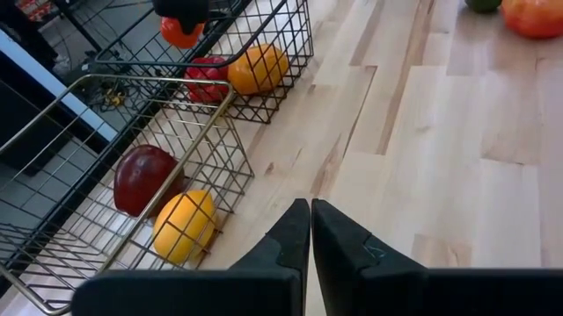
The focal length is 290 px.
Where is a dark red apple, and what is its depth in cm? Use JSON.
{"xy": [147, 163], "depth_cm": 32.5}
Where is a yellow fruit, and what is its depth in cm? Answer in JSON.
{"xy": [177, 246], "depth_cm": 26.9}
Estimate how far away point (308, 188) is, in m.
0.316
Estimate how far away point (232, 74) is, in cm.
41.6
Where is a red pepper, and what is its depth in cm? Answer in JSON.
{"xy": [206, 93], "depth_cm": 43.2}
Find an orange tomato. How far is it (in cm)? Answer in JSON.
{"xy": [532, 16], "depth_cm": 32.0}
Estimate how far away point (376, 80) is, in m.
0.386
